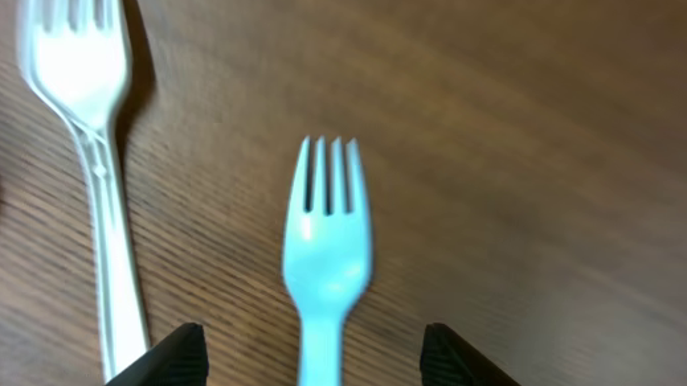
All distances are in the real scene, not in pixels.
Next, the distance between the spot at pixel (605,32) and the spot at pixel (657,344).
about 11.3 centimetres
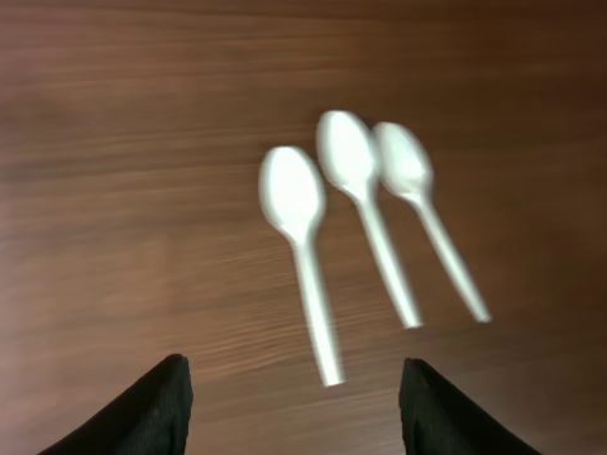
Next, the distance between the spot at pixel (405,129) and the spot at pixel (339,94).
about 6.0 centimetres
